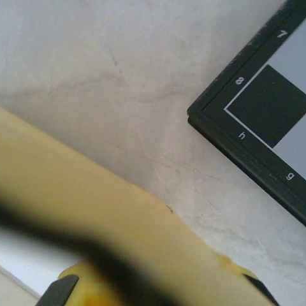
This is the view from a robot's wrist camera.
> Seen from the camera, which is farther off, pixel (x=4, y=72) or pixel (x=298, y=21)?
pixel (x=4, y=72)
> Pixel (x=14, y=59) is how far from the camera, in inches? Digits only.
9.3
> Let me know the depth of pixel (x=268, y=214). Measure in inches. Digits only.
7.9
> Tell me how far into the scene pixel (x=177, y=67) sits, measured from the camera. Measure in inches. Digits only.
8.4
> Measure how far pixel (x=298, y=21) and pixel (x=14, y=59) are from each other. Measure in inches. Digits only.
9.3
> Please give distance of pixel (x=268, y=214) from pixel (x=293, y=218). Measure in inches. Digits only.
0.7
